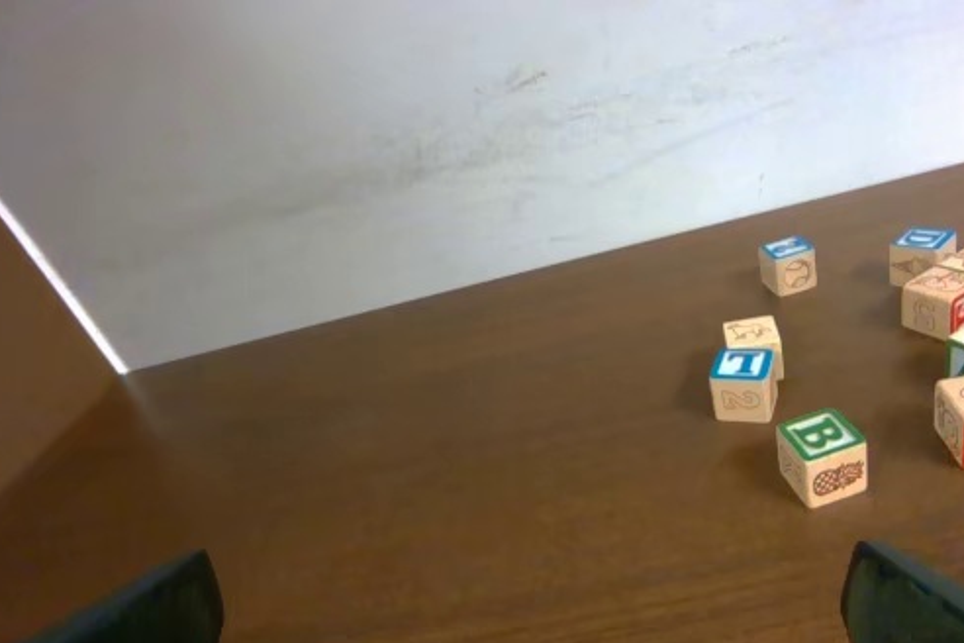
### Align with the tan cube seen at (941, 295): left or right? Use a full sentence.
With the gripper as reference, the tan cube seen at (941, 295) sits to the right.

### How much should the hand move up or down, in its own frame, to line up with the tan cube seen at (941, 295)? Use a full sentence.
The TCP, moving up or down in gripper coordinates to center on the tan cube seen at (941, 295), needs to go 5.7 cm down.

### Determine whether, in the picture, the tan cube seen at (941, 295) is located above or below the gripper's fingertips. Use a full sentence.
The tan cube seen at (941, 295) appears above the gripper's fingertips in the picture.

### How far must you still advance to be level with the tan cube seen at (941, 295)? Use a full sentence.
Along the tool axis, the tan cube seen at (941, 295) sits beyond the tool tip by 27.0 cm.

